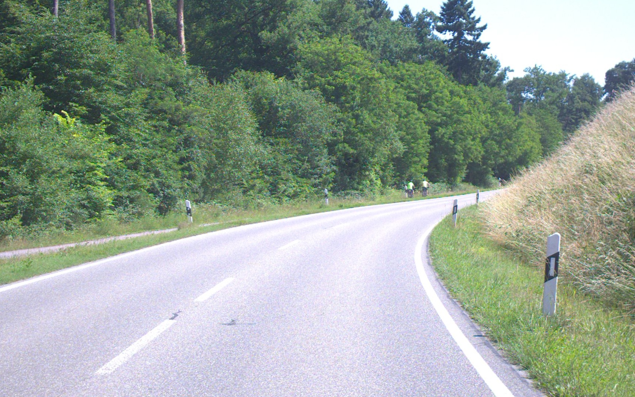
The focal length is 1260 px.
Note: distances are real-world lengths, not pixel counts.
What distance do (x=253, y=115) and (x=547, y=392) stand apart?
204ft

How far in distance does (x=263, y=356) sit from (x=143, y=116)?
48.2 meters

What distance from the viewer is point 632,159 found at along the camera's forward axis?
25136 mm

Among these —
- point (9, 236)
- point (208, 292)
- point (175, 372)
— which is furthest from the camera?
point (9, 236)

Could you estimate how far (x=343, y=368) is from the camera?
10453 millimetres

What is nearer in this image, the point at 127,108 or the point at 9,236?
the point at 9,236

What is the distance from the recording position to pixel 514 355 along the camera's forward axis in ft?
36.8

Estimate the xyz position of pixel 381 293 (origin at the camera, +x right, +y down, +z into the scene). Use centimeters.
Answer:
(88, 130, 1737)

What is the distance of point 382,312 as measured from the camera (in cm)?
1484

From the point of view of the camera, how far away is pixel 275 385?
31.1 feet

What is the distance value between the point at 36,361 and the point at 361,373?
2.80m

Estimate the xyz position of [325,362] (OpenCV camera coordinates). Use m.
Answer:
(0.07, 1.37, 10.69)

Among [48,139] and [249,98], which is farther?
[249,98]

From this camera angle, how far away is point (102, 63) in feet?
187

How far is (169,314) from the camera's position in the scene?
47.7 feet

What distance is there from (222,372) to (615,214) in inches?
492

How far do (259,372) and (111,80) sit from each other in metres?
48.7

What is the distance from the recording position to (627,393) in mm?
8181

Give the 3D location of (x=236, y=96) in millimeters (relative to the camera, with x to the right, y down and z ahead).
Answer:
(-4565, -5771, 71772)

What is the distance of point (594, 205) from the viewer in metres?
23.9

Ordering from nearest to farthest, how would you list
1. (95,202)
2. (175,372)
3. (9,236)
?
(175,372)
(9,236)
(95,202)

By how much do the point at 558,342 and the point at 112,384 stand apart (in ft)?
12.7

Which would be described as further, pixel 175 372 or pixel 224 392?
pixel 175 372
